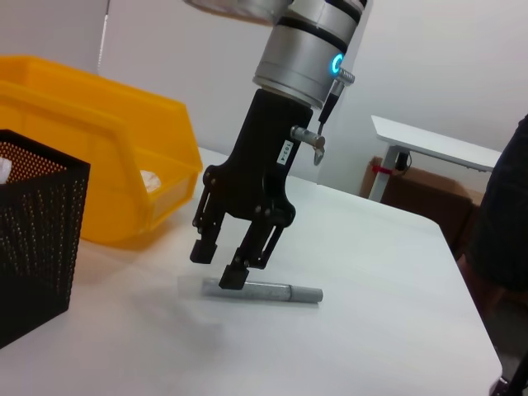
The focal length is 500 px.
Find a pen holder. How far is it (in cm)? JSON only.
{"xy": [43, 194], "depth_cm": 28.3}
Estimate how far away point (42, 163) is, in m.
0.33
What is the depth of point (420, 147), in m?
1.92
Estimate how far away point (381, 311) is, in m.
0.47
